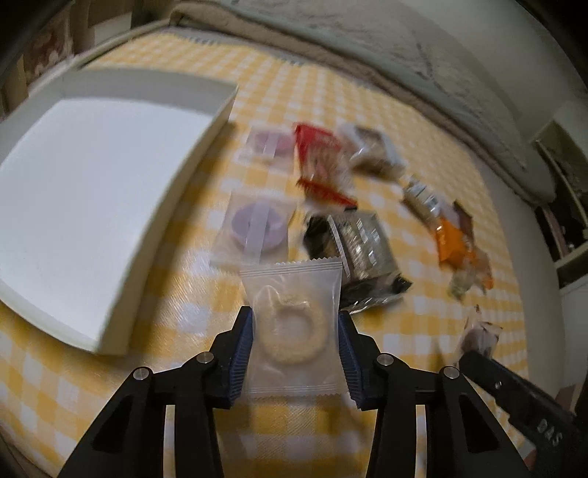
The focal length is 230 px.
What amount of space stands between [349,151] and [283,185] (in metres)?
0.083

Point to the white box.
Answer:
(92, 177)

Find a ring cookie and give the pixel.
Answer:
(292, 331)

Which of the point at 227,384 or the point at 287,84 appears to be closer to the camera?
the point at 227,384

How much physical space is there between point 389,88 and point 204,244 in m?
0.686

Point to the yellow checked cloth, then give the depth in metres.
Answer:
(331, 92), 0.306 metres

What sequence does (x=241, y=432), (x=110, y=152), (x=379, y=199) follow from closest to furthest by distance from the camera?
(x=241, y=432), (x=110, y=152), (x=379, y=199)

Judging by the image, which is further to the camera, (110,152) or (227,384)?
(110,152)

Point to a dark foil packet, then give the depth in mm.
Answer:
[357,250], 132 mm

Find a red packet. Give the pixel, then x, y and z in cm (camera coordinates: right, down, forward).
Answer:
(320,162), at (2.2, -7.8, 17.9)

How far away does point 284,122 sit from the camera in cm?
23.0

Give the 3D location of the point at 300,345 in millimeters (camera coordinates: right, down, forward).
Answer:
(3, 45, 109)

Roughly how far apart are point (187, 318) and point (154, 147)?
0.460 feet

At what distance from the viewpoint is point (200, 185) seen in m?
0.159

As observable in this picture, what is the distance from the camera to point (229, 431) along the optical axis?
0.100m

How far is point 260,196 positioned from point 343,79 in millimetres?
384

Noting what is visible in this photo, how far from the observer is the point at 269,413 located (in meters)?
0.111

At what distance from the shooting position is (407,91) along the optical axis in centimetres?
49.1

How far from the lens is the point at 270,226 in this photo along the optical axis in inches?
6.29

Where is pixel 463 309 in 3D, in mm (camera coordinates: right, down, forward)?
(185, 59, 196)

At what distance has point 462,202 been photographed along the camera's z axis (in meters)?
0.304

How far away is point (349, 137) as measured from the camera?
211 mm
